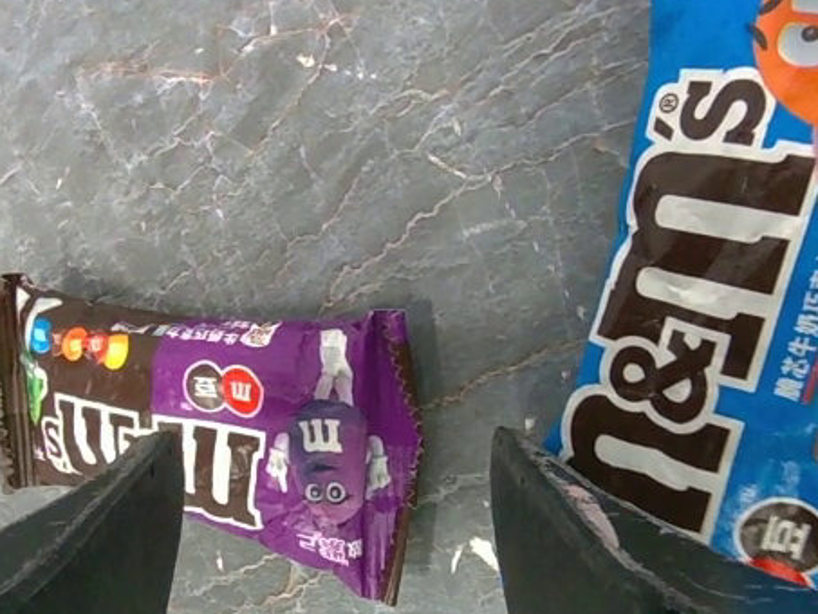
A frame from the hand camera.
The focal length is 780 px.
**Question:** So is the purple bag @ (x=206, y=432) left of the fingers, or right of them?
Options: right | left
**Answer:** left

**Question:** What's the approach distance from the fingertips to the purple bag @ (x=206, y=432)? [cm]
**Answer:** 1.7 cm.

